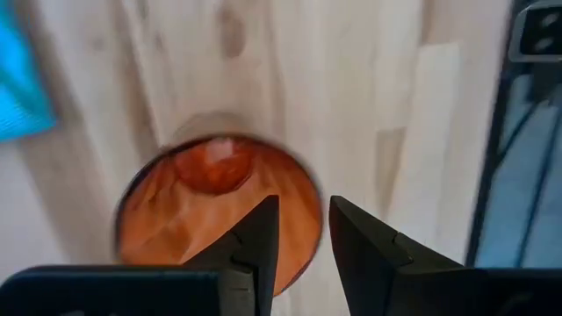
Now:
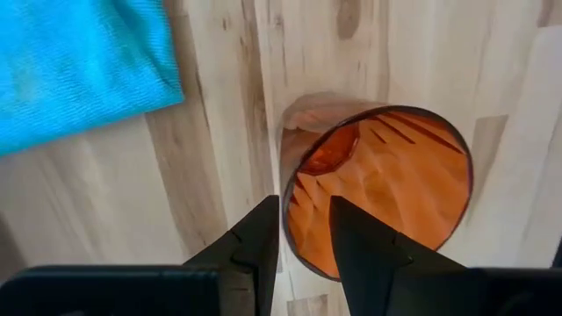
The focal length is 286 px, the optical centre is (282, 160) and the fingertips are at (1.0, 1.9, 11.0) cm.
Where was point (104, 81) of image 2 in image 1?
out of view
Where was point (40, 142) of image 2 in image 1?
out of view
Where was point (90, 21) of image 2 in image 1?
out of view
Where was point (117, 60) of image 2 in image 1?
out of view
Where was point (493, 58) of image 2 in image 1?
[383, 74]
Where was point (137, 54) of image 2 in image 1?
out of view
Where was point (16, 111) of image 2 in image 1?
out of view
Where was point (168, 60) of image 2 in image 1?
[27, 85]
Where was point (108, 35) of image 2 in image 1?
out of view
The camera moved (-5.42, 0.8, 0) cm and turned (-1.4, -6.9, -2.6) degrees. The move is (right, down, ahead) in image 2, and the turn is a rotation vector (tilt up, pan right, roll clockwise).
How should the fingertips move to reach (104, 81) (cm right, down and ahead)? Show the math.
Match in image 1: out of view, so can't triangulate
Depth ≈ 17.8 cm
Right of the camera = (x − centre x) × depth ÷ focal length = (104 − 282) × 17.8 ÷ 286 = -11.1 cm
Down from the camera = (y − centre y) × depth ÷ focal length = (81 − 160) × 17.8 ÷ 286 = -4.9 cm
Offset = (right, down, depth) − fingertips = (-11.1, -4.9, 17.8) − (1.0, 1.9, 11.0) = (-12.1, -6.8, 6.8) cm
Between the fingers? no
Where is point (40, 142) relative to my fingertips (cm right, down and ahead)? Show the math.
Match in image 1: out of view, so can't triangulate
Depth ≈ 18.7 cm
Right of the camera ≈ -16.1 cm
Down from the camera ≈ -1.2 cm
Offset = (right, down, depth) − fingertips = (-16.1, -1.2, 18.7) − (1.0, 1.9, 11.0) = (-17.1, -3.1, 7.7) cm
Between the fingers? no
